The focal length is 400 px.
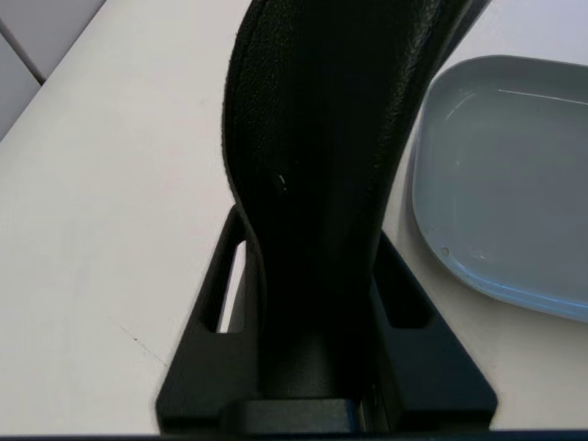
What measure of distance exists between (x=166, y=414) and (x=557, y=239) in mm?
197

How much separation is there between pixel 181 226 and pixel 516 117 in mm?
192

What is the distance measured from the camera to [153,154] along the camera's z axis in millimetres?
221

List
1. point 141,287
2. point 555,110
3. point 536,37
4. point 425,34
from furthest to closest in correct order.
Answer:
point 536,37
point 555,110
point 141,287
point 425,34

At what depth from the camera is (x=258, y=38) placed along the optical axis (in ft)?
0.220

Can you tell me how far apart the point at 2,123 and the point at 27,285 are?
10.5cm

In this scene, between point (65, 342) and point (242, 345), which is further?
point (65, 342)

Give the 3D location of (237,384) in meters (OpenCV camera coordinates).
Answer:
(-0.010, 0.029, 0.068)

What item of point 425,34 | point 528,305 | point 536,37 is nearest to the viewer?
point 425,34

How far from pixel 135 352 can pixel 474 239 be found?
6.59 inches

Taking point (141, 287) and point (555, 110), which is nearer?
point (141, 287)

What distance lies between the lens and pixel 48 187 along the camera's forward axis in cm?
21.2

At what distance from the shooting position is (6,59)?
21.3 centimetres

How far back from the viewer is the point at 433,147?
21.7cm

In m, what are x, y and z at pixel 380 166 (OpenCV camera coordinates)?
(0.016, -0.010, 0.074)

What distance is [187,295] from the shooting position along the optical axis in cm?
18.5

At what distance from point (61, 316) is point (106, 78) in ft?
0.500

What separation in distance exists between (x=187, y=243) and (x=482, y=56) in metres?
0.192

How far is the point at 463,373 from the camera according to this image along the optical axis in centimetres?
7.0

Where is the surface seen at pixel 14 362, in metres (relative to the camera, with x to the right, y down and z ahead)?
(-0.128, 0.065, 0.171)

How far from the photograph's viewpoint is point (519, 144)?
21.8cm

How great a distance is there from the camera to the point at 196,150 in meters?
0.222
